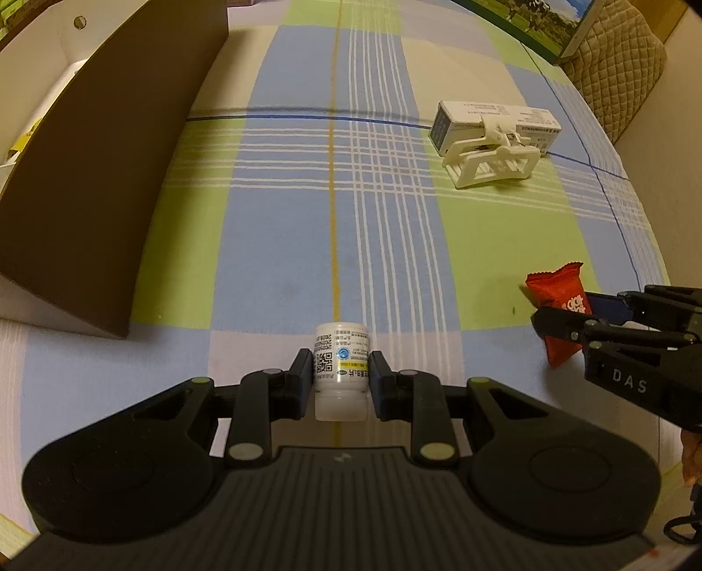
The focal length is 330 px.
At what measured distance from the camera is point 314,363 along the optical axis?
0.148 metres

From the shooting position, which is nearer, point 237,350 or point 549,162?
point 237,350

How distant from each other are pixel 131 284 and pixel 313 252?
0.376ft

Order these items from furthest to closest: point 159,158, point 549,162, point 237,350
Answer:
point 549,162, point 159,158, point 237,350

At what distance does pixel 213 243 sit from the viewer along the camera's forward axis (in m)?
0.190

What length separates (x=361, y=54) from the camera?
285mm

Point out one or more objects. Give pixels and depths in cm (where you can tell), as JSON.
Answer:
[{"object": "quilted chair", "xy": [614, 57]}, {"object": "small white pill bottle", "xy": [340, 365], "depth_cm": 14.2}, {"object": "packet", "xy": [555, 294], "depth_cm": 18.0}]

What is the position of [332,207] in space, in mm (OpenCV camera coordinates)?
(-7, -47, 210)

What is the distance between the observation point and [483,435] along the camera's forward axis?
7.0cm

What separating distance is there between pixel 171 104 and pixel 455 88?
268 mm

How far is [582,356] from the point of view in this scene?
190mm

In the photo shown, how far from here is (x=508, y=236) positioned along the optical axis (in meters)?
0.221

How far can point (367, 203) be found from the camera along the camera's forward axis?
0.707 ft

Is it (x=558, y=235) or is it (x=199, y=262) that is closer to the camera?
(x=199, y=262)

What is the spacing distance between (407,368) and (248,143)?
0.627 feet

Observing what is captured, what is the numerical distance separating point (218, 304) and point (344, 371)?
84 millimetres

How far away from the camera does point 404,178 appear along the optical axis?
0.746ft

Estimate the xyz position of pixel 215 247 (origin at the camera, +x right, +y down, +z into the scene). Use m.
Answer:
(-0.078, -0.019, 0.189)
